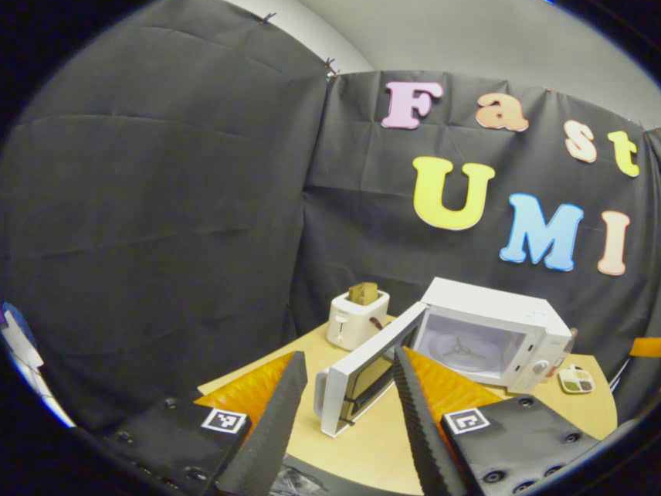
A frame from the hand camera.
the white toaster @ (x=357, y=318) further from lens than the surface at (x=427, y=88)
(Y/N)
N
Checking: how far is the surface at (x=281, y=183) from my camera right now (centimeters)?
about 101.8 centimetres
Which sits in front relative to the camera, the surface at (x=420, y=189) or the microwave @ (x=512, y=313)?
the microwave @ (x=512, y=313)
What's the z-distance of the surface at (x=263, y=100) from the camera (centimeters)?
about 82.0 centimetres
